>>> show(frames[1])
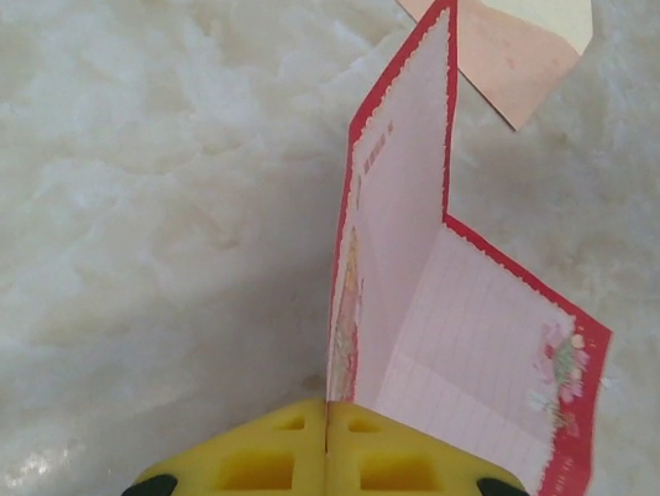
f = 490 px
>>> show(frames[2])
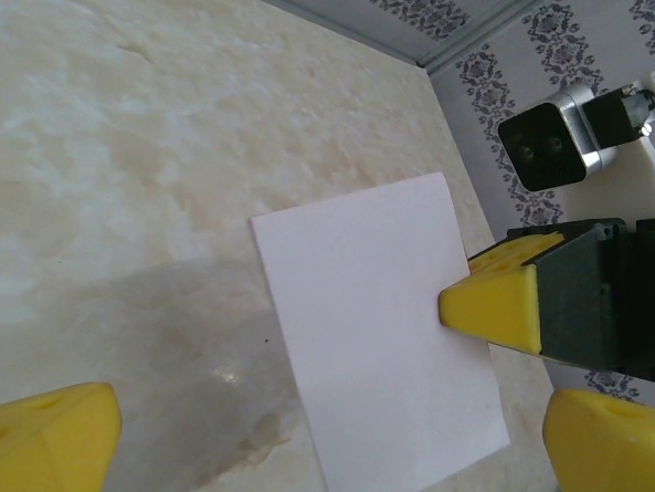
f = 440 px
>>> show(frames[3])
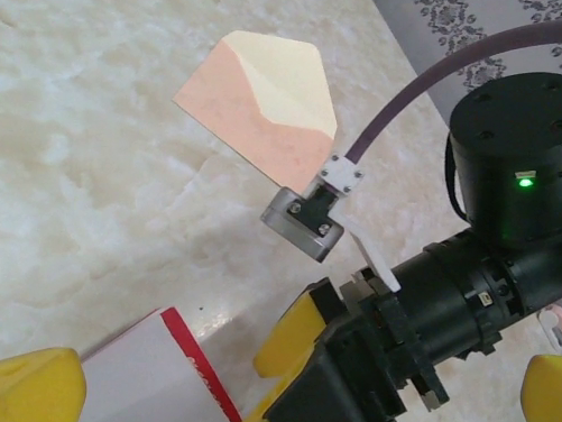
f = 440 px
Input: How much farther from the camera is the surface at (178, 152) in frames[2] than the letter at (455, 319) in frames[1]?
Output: 3.8 inches
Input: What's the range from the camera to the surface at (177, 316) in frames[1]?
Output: 7.6 inches
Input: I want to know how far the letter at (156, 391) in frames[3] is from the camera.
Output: 10.8 inches
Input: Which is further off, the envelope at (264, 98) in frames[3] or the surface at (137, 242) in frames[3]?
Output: the envelope at (264, 98) in frames[3]
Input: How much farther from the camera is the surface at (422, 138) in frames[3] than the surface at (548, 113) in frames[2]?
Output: 17.6 inches
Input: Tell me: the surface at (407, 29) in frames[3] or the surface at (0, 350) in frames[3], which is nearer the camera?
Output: the surface at (0, 350) in frames[3]
